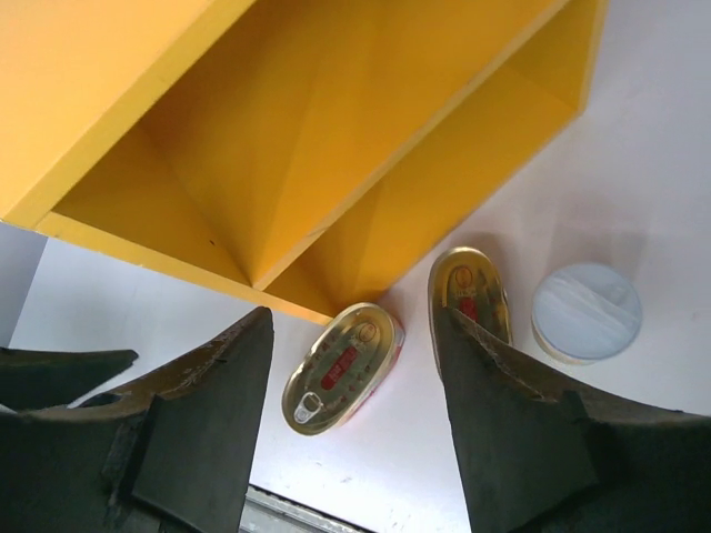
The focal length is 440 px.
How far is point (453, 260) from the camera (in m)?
0.413
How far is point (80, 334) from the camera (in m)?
0.617
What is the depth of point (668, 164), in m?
0.404
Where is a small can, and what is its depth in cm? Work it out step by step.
Pixel: (353, 354)
Edge pixels: (294, 429), (387, 313)
Size in the image = √((387 - 294)² + (429 - 313)²) = 149 px
True size ≈ 14.6 cm
Distance = focal length · true size / size in the image = 440 · 14.6 / 149 = 43.1 cm
